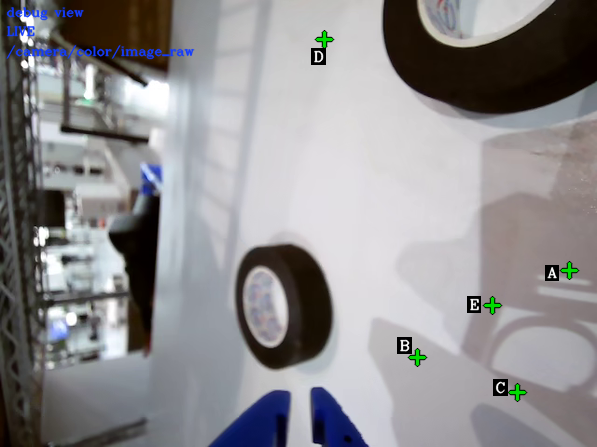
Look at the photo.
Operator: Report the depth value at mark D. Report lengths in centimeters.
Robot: About 16.0cm.
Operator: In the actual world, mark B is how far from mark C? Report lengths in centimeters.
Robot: About 3.5cm.
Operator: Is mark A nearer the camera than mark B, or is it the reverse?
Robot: Mark A.
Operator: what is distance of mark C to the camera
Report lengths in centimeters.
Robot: About 9.9cm.
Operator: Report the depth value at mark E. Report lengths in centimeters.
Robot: About 10.4cm.
